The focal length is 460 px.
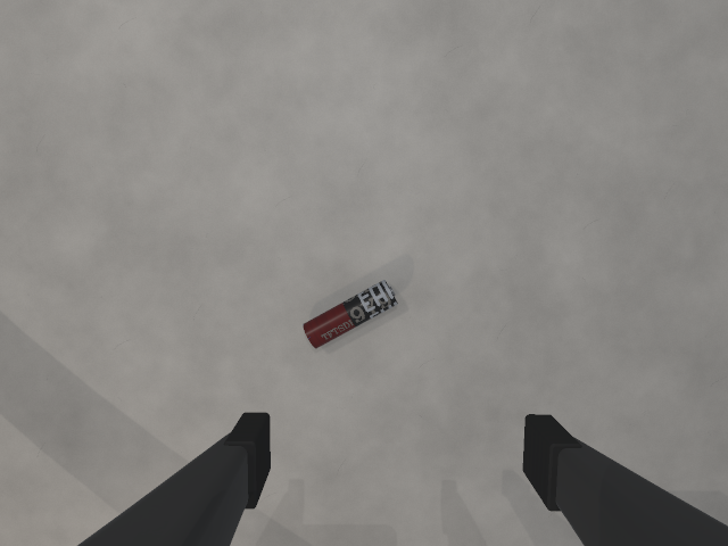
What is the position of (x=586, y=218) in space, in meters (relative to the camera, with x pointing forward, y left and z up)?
(0.348, -0.170, 0.041)

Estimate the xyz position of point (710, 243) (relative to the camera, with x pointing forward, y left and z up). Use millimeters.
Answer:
(352, -268, 22)

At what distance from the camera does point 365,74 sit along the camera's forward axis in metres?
0.33

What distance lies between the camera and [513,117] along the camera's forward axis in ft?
1.11

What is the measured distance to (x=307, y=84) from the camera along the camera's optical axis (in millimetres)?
332

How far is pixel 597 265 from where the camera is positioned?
0.35m

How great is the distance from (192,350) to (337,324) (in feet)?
0.38

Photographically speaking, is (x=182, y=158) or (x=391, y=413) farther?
(x=391, y=413)

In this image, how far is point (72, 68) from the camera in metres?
0.33

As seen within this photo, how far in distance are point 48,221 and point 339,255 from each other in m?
0.22

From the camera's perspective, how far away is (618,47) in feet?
1.10

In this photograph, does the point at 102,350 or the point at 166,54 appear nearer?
the point at 166,54

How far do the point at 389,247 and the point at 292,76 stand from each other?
143 millimetres

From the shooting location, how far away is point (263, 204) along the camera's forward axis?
1.116 feet

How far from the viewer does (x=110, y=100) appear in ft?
1.08

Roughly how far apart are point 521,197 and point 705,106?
0.15 metres
